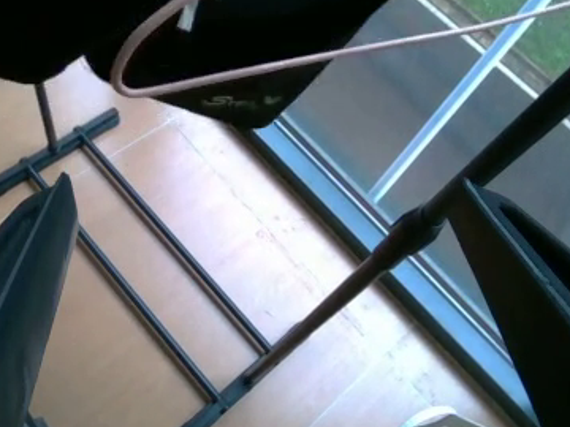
**how far away is point (461, 369) from point (320, 372)
Give it in centimetres.**
33.6 centimetres

**Estimate how far from the lens point (320, 372) is. Give it in centimetres.**
113.4 centimetres

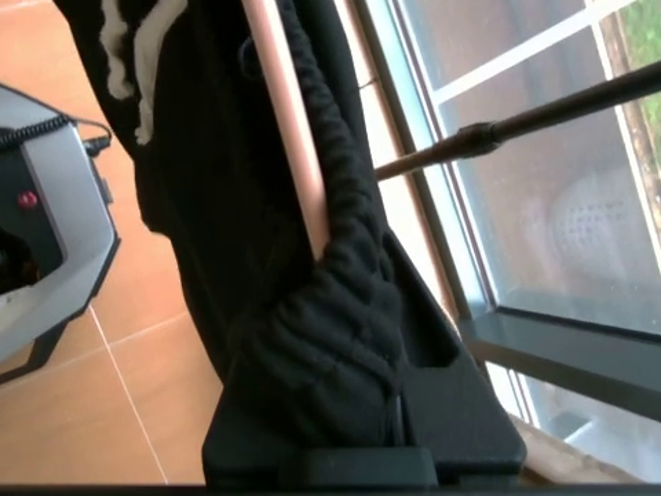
**how far away is point (8, 51) from point (420, 26)
Give it in centimetres.**
100.2 centimetres

**Estimate how far from the lens point (430, 65) is. Give it in centimetres.**
124.3 centimetres

